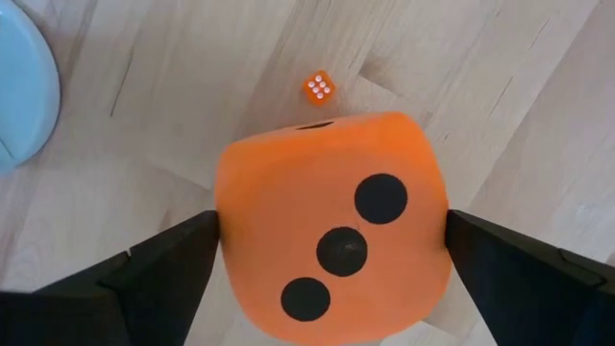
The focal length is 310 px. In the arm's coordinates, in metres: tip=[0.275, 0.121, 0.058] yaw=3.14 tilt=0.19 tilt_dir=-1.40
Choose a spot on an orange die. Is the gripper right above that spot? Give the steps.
Orange die: pixel (332, 245)
Where the gripper would land: (337, 226)
Gap right in the image ≈ -0.002 m
Gap up in the image ≈ -0.004 m
Image right, in the arm's axes = (cos(yaw), sin(yaw)) = (cos(3.14), sin(3.14)) = (-1.000, 0.002)
Image up, in the arm's axes = (-sin(yaw), cos(yaw)) = (-0.002, -1.000)
Move = gap right × image right + gap up × image up = -0.002 × (-1.000, 0.002) + (-0.004) × (-0.002, -1.000) = (0.002, 0.004) m
Target = tip + move = (0.275, 0.121) + (0.002, 0.004) = (0.277, 0.125) m
Distance to move = √(0.002² + 0.004²) = 0.004 m
Lined up (within 0.02 m)? 0.004 < 0.02, so yes
